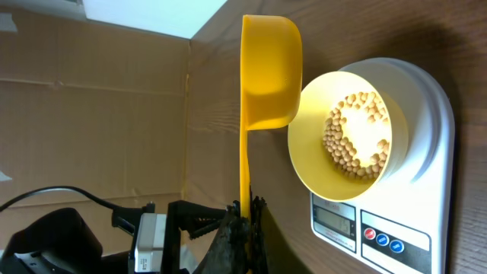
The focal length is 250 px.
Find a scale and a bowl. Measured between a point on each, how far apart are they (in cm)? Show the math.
Scale: at (386, 227), depth ~ 24.3 cm
Bowl: at (338, 84), depth ~ 23.5 cm
Offset across the image ~ 15.0 cm
Depth offset = 24.3 - 23.5 = 0.8 cm
Total distance = sqrt(offset across the image**2 + depth offset**2) = sqrt(15.0**2 + 0.8**2) = 15.0 cm
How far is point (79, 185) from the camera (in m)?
0.83
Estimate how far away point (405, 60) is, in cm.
25.0
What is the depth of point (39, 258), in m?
0.23
